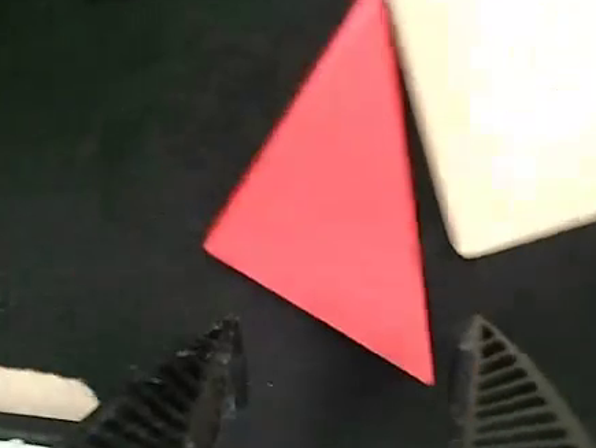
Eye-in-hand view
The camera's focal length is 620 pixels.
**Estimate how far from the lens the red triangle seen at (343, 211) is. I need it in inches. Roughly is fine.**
6 in.

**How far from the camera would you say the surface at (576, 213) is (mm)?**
150 mm.

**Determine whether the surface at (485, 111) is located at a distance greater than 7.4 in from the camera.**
No.

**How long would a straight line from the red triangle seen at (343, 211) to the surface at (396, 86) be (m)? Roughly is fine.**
0.03 m.

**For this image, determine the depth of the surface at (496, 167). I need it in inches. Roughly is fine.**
6 in.

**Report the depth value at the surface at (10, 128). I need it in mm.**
139 mm.

